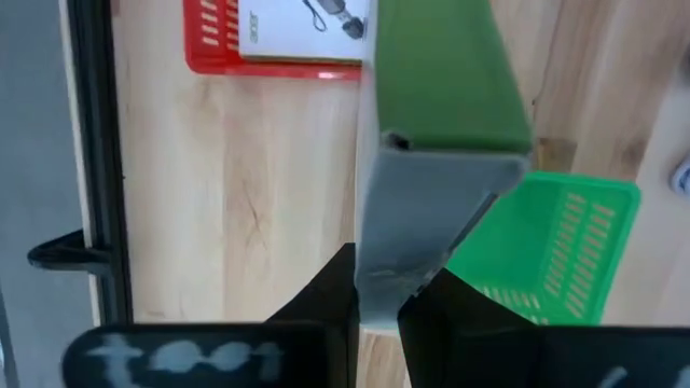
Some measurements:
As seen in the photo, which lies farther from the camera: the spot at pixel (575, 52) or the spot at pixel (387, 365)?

It's the spot at pixel (387, 365).

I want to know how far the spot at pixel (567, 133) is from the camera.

Close to 242 mm.

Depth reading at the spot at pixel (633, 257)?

It's roughly 256 mm from the lens.

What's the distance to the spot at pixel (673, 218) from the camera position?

Somewhere near 245 mm.

